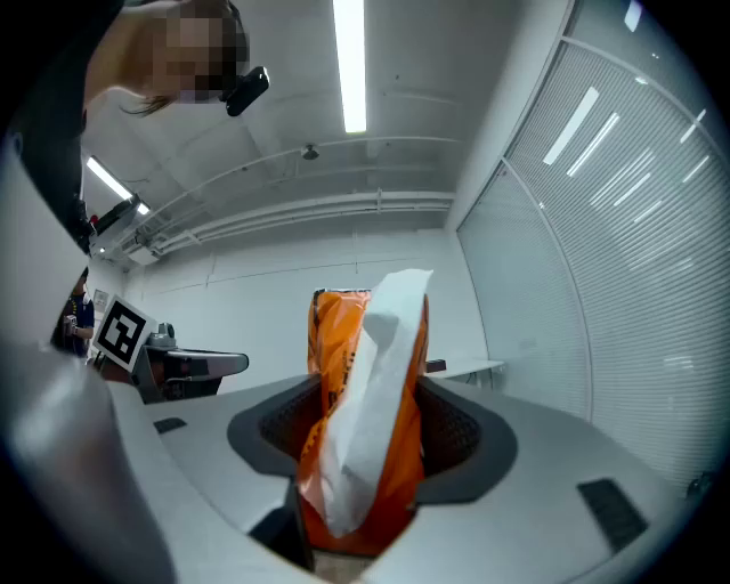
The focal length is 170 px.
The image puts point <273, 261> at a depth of 8.6 ft.
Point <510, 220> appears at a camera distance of 4.3 ft.
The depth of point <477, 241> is 6.2 ft.
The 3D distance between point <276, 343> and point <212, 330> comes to 4.3 ft.
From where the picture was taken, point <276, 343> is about 7.2 ft away.
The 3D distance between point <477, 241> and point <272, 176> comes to 11.6 ft.
